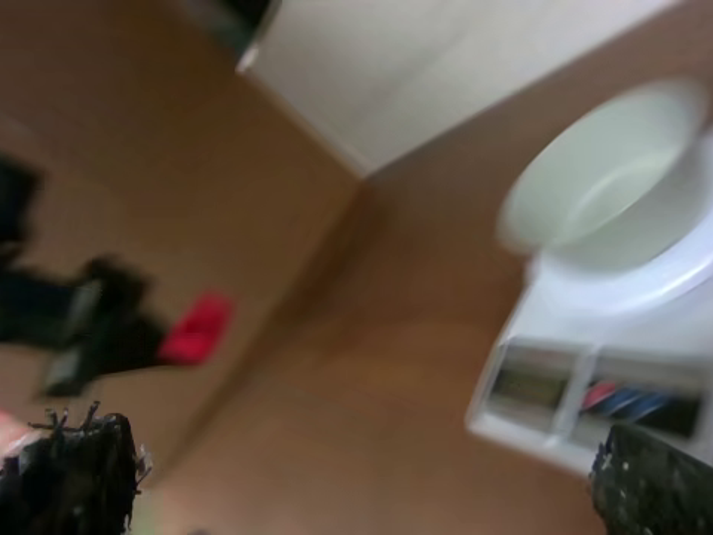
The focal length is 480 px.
how far ahead of the gripper tips is the scale seen at x=660, y=321 along its axis
Measure in inches.
about 5.7 inches
What's the lateral misalignment of the scale seen at x=660, y=321 relative to the jaws (inches)?
5.8 inches to the right
how much left or right till im lined up with the bowl seen at x=600, y=164
Measure in inches.
6.0 inches to the right
Report the distance the bowl seen at x=600, y=164 lies ahead of the fingertips along the gripper's heading. Measure in inches.
about 10.1 inches
